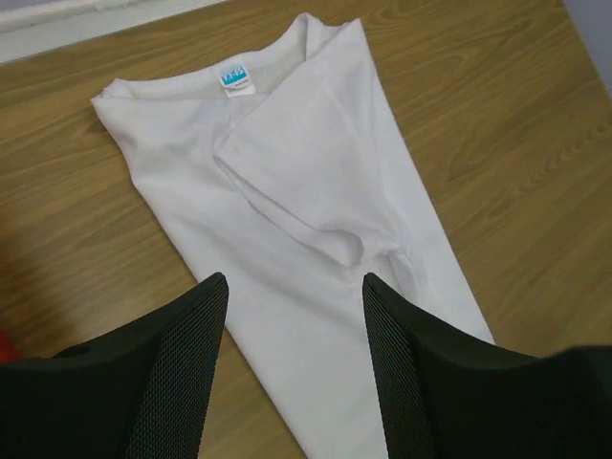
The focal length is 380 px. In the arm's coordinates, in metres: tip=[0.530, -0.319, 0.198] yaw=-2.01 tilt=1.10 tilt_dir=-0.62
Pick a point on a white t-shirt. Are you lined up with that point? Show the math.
White t-shirt: at (283, 186)
Going straight down, the gripper lands at: (235, 295)
Gap right in the picture ≈ 0.037 m
Gap up in the picture ≈ 0.091 m
Picture right, in the arm's axes = (cos(yaw), sin(yaw)) = (cos(-2.01), sin(-2.01)) = (-0.425, -0.905)
Picture up, in the arm's axes = (-sin(yaw), cos(yaw)) = (0.905, -0.425)
Move = gap right × picture right + gap up × picture up = 0.037 × (-0.425, -0.905) + 0.091 × (0.905, -0.425) = (0.067, -0.072) m
New position = tip + move = (0.530, -0.319) + (0.067, -0.072) = (0.597, -0.391) m
Distance to move = √(0.067² + (-0.072)²) = 0.098 m
Lined up (within 0.02 m)? 0.098 ≥ 0.02, so no
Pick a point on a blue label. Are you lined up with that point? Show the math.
Blue label: at (236, 74)
Going straight down, the gripper lands at: (235, 295)
Gap right in the picture ≈ -0.008 m
Gap up in the picture ≈ 0.183 m
Picture right, in the arm's axes = (cos(yaw), sin(yaw)) = (cos(-2.01), sin(-2.01)) = (-0.425, -0.905)
Picture up, in the arm's axes = (-sin(yaw), cos(yaw)) = (0.905, -0.425)
Move = gap right × picture right + gap up × picture up = -0.008 × (-0.425, -0.905) + 0.183 × (0.905, -0.425) = (0.169, -0.071) m
New position = tip + move = (0.530, -0.319) + (0.169, -0.071) = (0.699, -0.390) m
Distance to move = √(0.169² + (-0.071)²) = 0.183 m
Lined up (within 0.02 m)? 0.183 ≥ 0.02, so no
